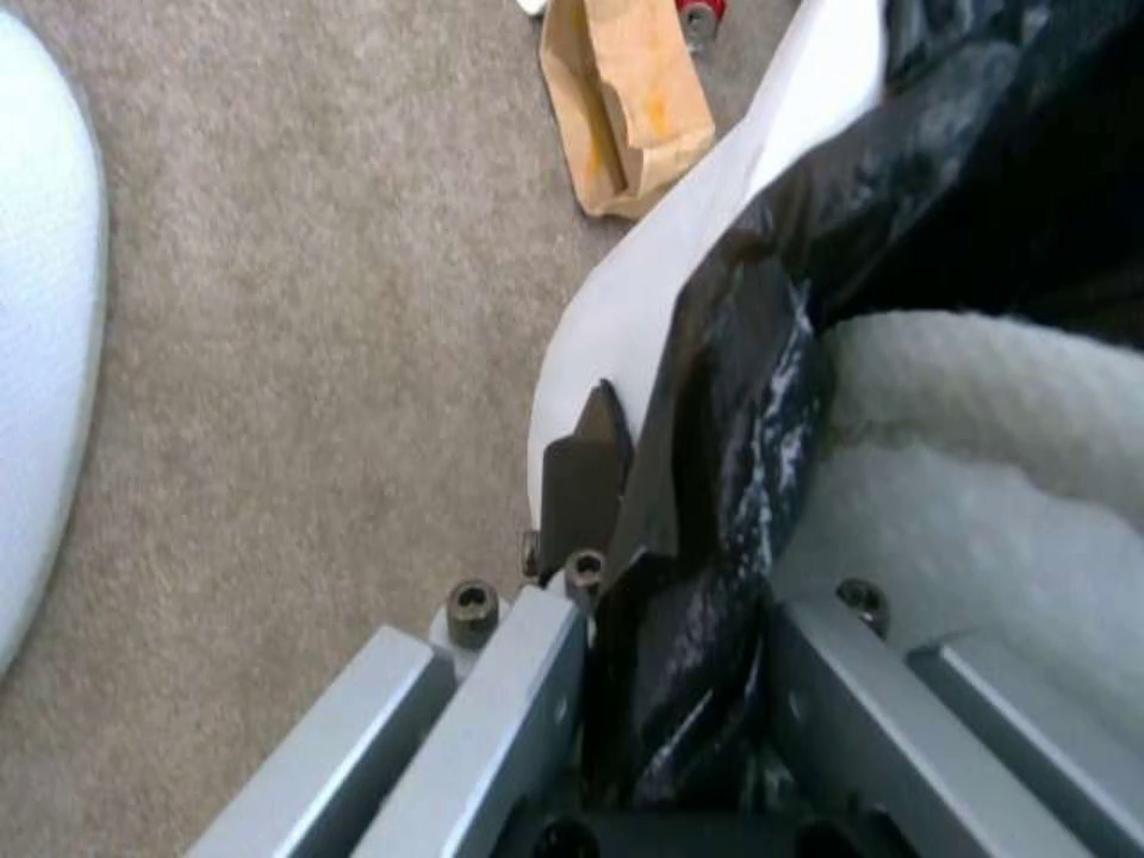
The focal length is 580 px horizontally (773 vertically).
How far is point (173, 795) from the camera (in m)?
0.258
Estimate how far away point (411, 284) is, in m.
0.391
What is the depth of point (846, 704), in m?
0.074
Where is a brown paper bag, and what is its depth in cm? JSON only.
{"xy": [633, 117], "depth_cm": 46.0}
